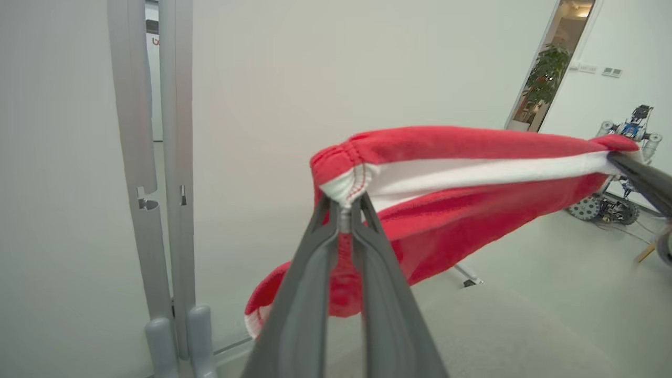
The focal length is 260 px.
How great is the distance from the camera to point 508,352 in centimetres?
37.3

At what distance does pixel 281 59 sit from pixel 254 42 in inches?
1.73

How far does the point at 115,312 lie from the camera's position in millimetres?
401

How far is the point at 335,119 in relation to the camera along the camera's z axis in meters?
0.48

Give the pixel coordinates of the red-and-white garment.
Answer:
(472, 221)

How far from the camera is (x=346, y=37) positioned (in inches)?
16.53

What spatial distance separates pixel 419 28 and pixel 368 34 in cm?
13.0

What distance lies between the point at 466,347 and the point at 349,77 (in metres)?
0.47

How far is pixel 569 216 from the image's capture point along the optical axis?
2072mm

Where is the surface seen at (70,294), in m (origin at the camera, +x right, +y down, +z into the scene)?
(-0.387, 0.168, 0.351)

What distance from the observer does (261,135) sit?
1.343ft

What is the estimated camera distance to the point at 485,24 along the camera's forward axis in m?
0.60

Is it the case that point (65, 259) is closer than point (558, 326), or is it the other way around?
point (65, 259)

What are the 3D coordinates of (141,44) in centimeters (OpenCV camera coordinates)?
(-22.5, -15.7, 28.6)

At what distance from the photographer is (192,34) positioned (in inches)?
12.18

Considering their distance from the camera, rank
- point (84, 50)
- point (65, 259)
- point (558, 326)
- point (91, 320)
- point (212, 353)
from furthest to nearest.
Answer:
point (212, 353) > point (558, 326) > point (91, 320) > point (65, 259) > point (84, 50)

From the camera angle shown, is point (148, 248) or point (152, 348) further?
point (152, 348)

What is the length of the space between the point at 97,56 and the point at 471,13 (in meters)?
0.68
